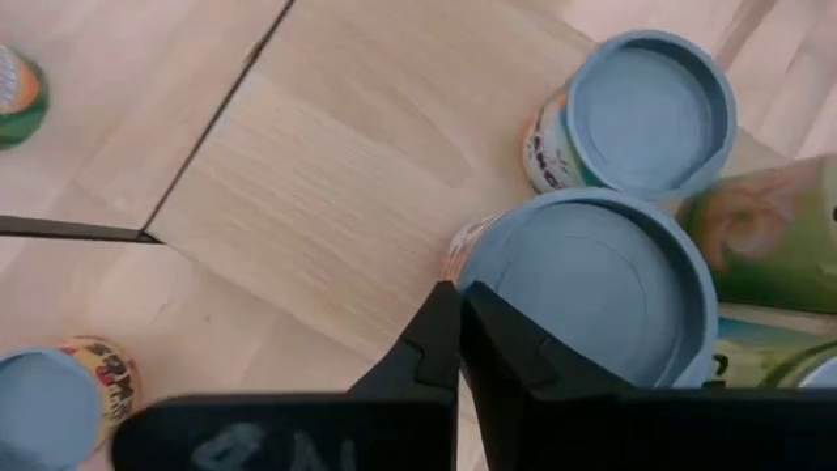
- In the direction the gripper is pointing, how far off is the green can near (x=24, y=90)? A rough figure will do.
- I'd say 14 cm.
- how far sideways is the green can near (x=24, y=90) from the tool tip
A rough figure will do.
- That's 22 cm to the left.
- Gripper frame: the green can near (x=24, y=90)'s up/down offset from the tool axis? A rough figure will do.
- Go 5 cm up.
